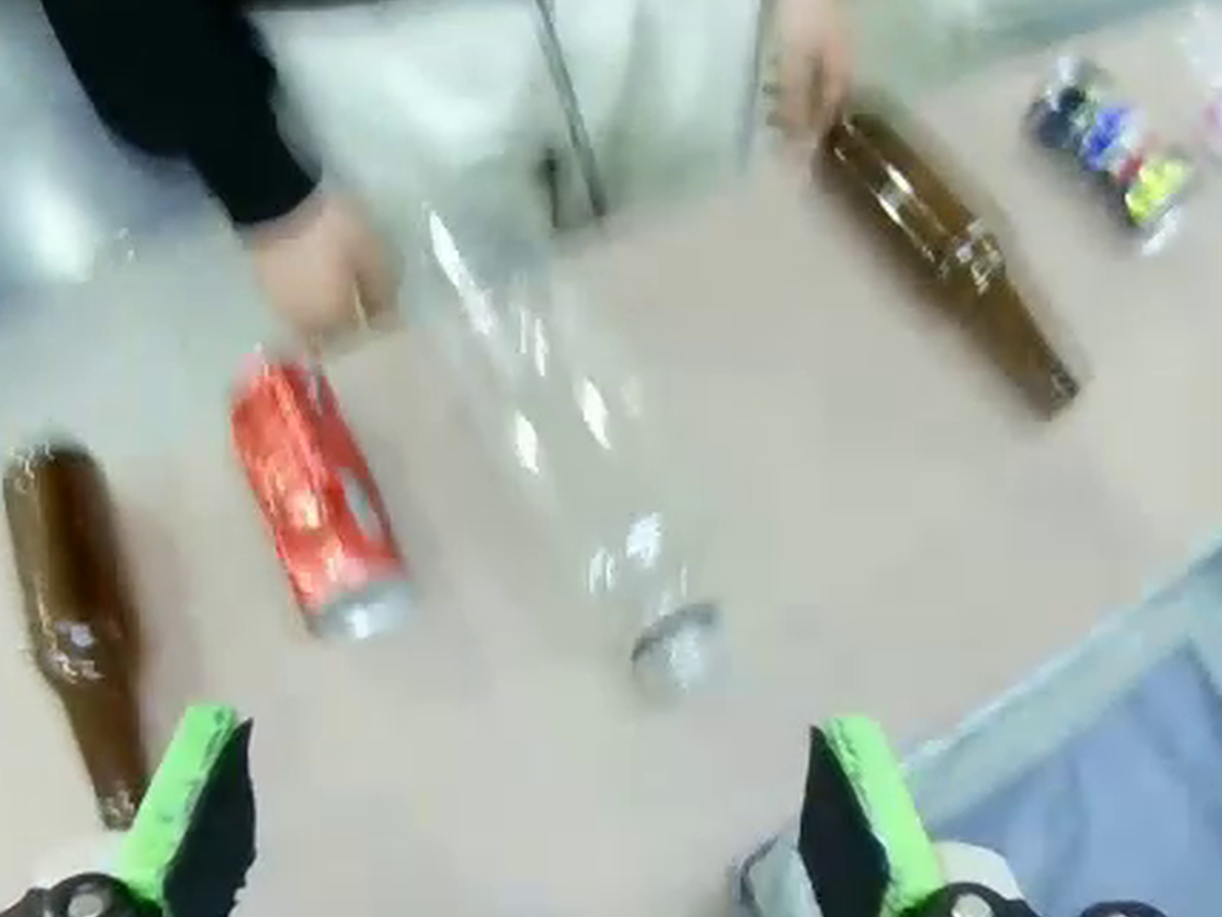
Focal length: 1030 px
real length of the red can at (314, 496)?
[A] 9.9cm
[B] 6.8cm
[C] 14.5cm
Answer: C
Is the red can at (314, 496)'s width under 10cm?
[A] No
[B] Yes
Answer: B
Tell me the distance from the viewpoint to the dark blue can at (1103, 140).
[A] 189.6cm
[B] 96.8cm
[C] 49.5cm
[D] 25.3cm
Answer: C
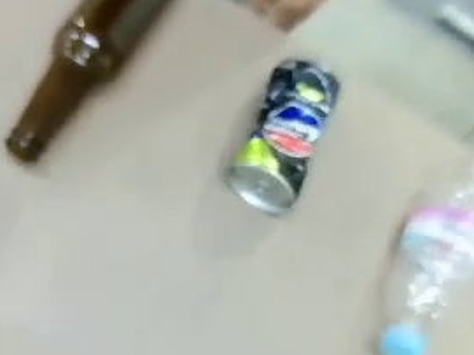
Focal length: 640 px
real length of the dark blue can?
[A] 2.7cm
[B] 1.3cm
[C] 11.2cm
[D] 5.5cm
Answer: C
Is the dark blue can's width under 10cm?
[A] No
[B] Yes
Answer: B
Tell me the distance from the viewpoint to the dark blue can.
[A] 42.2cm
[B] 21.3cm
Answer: A
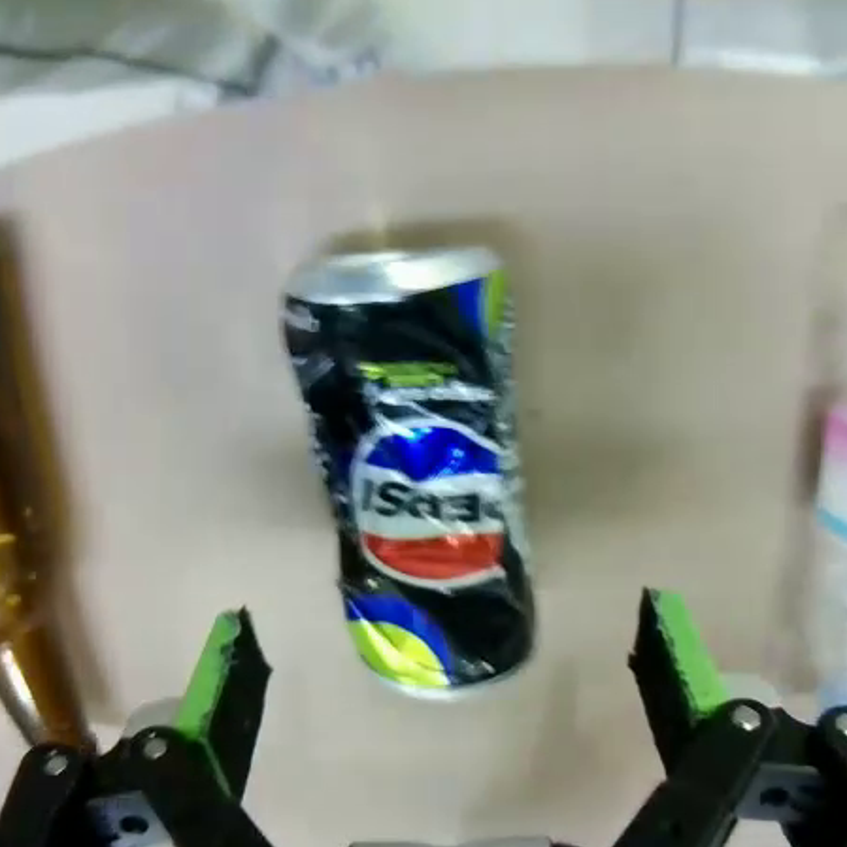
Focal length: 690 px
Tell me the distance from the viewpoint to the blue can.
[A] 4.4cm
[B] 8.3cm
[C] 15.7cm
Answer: C
